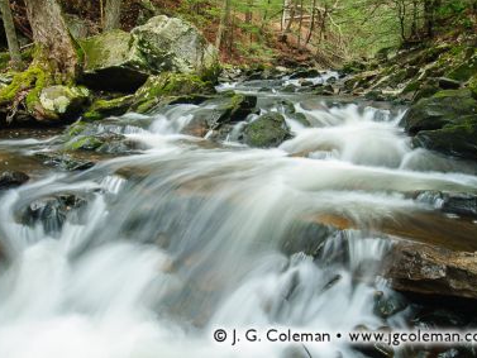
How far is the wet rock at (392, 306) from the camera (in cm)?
275.0
